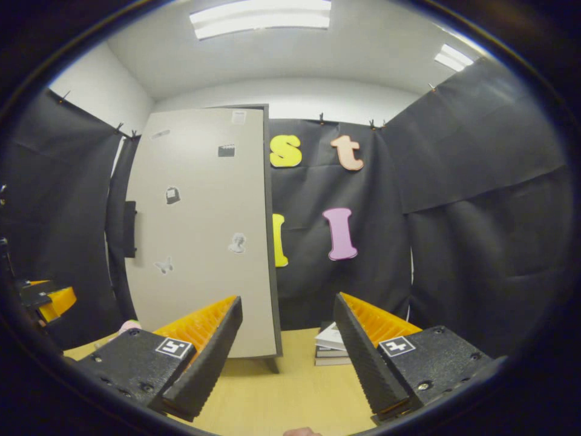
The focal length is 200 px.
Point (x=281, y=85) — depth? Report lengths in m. 1.151 m
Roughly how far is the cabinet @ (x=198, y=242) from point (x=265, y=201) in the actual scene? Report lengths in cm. 15.7 cm
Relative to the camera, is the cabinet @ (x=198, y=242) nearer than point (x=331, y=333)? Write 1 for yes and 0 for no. 1
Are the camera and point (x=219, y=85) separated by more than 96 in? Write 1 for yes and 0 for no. 0
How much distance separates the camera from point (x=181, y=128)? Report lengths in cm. 37.4 cm
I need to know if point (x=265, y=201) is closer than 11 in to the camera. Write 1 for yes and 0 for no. 0
